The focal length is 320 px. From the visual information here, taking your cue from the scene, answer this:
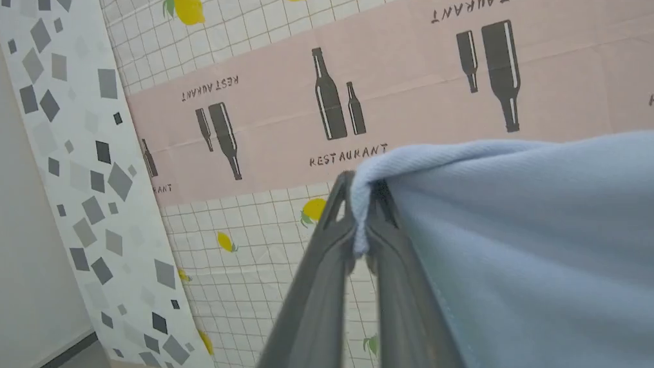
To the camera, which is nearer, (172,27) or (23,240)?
(172,27)

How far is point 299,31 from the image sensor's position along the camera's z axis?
0.612 meters

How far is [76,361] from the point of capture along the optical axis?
1.420 metres

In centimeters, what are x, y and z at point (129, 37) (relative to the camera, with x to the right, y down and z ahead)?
(-48.8, -36.4, 77.2)

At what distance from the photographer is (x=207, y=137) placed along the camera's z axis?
2.502ft

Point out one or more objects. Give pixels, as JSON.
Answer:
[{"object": "garment", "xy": [581, 247]}]

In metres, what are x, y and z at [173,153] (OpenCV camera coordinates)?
(-0.388, -0.080, 0.817)

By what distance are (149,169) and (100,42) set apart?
0.352m

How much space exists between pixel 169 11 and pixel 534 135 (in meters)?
0.811

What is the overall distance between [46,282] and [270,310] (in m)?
1.177

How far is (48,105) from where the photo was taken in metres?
0.960

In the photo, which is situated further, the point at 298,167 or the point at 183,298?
the point at 183,298

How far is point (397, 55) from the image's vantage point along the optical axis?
22.00 inches

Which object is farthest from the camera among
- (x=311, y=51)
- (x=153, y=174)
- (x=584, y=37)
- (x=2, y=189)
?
(x=2, y=189)

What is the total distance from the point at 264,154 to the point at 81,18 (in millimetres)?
640

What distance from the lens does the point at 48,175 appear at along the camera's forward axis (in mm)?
1051

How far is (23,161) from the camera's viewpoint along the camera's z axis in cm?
131.1

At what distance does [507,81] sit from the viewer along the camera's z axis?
50.4 cm
